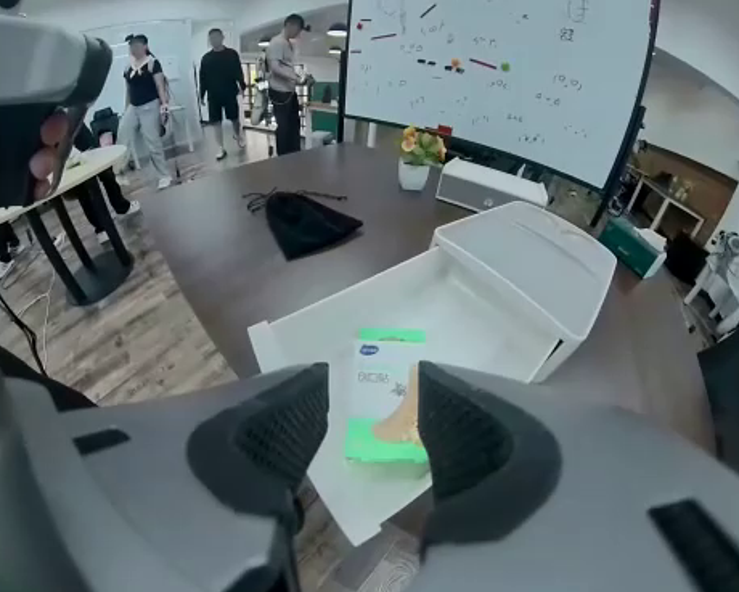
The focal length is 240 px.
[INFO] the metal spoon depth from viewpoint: No metal spoon in this image.
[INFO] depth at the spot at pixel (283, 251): 14.0 inches.
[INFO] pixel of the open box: (479, 298)
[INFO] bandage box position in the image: (387, 406)
